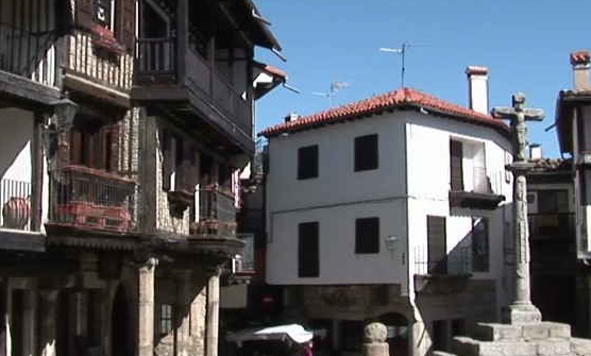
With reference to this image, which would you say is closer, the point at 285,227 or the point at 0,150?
the point at 0,150

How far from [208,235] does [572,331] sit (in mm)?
17175

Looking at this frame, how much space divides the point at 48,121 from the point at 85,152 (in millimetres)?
1722

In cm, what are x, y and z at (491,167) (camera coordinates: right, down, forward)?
(664, -36, 3546)

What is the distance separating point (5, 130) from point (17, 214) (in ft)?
6.04

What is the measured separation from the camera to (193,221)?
79.4ft

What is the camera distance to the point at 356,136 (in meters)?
34.3

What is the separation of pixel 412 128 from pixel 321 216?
465 cm

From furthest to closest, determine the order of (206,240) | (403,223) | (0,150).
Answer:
(403,223)
(206,240)
(0,150)

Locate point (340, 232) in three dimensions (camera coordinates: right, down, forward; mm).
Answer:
(1485, 1787, 34327)

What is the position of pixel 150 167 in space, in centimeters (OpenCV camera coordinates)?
(-293, -21, 2084)

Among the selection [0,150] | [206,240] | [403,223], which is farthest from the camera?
[403,223]

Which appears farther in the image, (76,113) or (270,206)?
(270,206)

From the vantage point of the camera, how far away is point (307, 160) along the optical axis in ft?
119

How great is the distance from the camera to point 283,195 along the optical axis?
121 feet

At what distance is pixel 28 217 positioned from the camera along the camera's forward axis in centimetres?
1807

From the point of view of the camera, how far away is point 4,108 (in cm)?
1877

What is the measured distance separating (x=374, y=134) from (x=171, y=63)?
13.5 meters

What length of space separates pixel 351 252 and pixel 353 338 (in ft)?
9.20

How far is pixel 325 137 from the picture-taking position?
35.5 meters

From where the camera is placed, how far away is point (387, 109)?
108 ft

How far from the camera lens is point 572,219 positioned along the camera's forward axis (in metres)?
36.8

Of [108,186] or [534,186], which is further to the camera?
[534,186]
